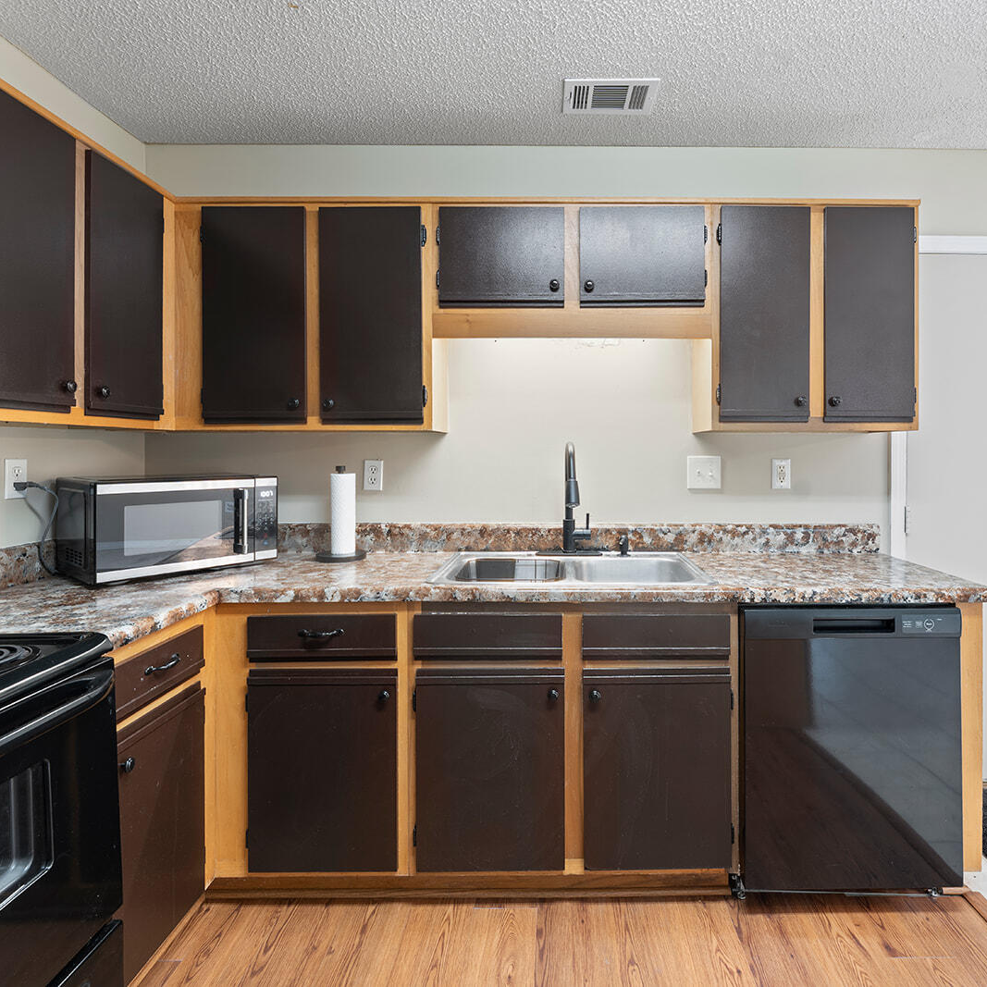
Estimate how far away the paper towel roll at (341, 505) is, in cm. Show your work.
Endpoints: (343, 467), (343, 556)
Physical size: about 30.8 cm
Size in the image = 556 - 467 = 89 px
Focal length: about 580 px
Distance = focal length * physical size / size in the image = 580 * 30.8 / 89 = 200.7 cm
